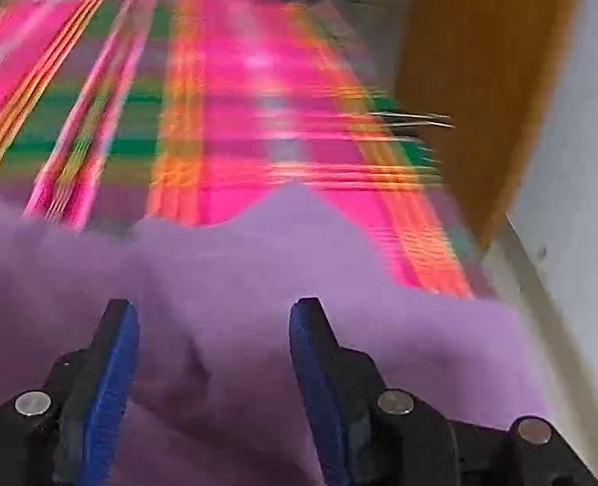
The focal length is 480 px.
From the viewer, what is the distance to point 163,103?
0.371m

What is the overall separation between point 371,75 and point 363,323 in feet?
1.134

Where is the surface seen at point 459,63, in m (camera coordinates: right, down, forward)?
(0.469, -0.484, 1.232)

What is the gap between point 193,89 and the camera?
398 mm

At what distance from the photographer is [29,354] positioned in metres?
0.172

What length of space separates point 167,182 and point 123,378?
0.216 metres

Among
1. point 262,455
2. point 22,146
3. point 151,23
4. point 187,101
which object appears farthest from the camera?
point 151,23

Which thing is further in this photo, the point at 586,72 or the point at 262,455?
the point at 586,72

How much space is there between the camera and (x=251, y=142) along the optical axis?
0.344 m

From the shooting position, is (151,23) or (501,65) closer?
(151,23)

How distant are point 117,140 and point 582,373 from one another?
115.8 cm

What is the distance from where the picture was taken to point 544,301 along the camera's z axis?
3.879 ft

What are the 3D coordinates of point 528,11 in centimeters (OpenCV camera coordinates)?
(51.1, -46.2, 85.0)

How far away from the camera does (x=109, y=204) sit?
0.881ft

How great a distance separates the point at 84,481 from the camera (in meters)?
0.063

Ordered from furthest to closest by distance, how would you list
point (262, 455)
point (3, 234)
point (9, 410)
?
point (3, 234), point (262, 455), point (9, 410)

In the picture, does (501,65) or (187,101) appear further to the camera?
(501,65)

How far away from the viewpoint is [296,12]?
63.2cm

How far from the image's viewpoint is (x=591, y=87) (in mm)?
970

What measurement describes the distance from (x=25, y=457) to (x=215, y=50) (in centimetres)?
48.2

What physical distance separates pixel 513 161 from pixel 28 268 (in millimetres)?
976

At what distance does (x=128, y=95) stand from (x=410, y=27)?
158.8cm

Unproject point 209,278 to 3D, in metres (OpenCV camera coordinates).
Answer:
(-0.040, 0.016, 0.211)
